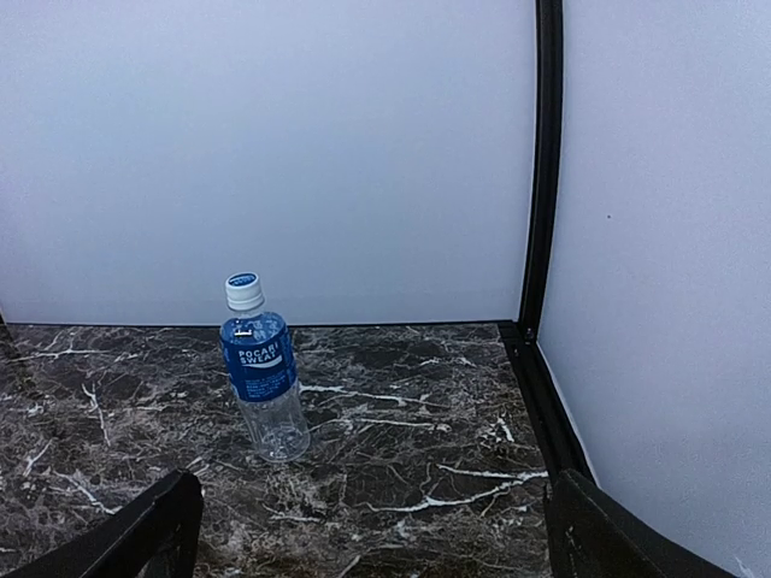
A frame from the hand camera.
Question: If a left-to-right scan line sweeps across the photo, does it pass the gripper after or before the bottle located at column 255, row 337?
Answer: after

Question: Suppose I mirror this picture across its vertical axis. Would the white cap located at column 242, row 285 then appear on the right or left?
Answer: right

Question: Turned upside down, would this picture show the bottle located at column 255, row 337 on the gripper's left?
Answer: no

